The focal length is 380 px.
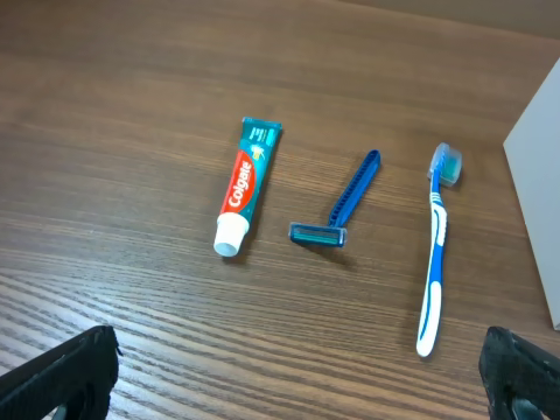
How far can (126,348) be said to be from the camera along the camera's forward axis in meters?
0.216

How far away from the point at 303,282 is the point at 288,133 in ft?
0.496

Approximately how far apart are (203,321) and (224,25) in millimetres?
382

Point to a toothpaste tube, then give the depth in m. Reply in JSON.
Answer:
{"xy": [244, 184], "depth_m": 0.273}

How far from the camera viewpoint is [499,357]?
0.083 m

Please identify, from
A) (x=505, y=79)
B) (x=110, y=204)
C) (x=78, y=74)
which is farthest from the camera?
(x=505, y=79)

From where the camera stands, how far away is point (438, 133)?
13.92 inches

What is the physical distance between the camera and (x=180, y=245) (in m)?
0.261

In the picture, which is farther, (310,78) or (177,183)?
(310,78)

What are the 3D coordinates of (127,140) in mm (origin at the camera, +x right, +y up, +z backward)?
(-127, 58, -326)

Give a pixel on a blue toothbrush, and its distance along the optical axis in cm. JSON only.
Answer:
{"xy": [435, 251], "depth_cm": 25.2}

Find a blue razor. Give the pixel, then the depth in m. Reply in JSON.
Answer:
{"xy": [342, 210], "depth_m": 0.276}

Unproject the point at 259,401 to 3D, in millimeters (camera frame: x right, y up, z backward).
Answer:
(-11, -101, -200)

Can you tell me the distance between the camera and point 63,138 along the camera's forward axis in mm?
324

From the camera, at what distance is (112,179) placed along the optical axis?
29.7 cm

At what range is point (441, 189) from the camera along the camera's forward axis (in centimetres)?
30.5

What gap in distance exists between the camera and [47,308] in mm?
229

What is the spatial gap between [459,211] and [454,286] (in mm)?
71

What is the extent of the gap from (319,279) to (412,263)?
68mm

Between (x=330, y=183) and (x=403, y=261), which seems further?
(x=330, y=183)
